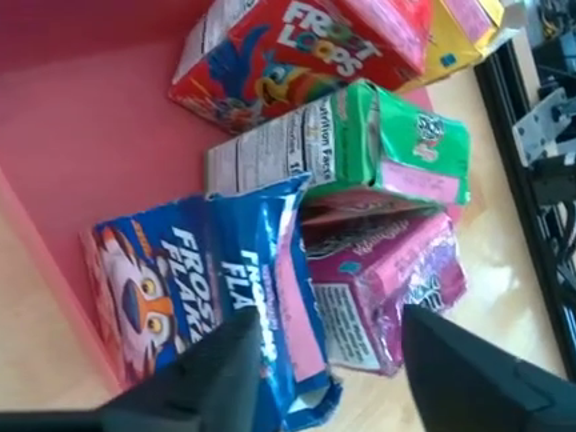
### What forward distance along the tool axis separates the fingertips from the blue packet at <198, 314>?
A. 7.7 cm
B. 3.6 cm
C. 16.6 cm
B. 3.6 cm

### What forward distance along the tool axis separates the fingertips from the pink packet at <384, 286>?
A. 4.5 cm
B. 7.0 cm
A. 4.5 cm

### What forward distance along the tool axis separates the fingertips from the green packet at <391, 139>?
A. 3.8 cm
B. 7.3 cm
B. 7.3 cm

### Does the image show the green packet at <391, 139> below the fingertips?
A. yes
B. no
B. no

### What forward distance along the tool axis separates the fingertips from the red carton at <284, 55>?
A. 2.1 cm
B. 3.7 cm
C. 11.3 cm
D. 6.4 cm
C. 11.3 cm

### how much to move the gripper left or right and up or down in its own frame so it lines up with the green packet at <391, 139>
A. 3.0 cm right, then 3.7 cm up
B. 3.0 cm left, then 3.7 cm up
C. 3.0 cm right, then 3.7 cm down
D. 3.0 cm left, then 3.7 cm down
A. 3.0 cm right, then 3.7 cm up

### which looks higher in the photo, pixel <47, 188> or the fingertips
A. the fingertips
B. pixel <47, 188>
B. pixel <47, 188>

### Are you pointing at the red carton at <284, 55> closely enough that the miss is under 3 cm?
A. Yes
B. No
B. No

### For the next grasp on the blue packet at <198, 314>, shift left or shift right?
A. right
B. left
B. left

